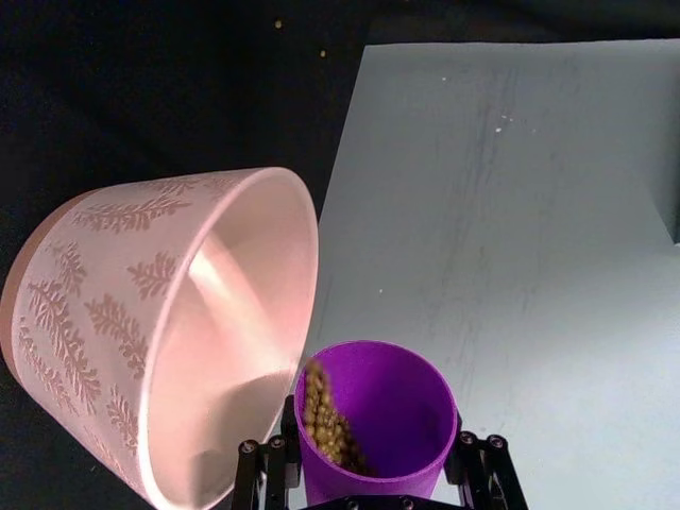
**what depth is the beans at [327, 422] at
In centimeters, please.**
The beans at [327, 422] is at a depth of 16.0 centimeters.

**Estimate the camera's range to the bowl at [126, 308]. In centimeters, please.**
The estimated depth of the bowl at [126, 308] from the camera is 11.1 centimeters.

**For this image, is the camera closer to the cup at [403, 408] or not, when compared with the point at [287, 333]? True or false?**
true

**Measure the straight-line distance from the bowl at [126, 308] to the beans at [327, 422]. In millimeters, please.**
The estimated distance from the beans at [327, 422] to the bowl at [126, 308] is 87 millimeters.

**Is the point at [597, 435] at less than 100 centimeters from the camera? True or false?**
true

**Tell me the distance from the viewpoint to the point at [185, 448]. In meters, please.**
Relative to the camera, the point at [185, 448] sits at a depth of 0.170 meters.

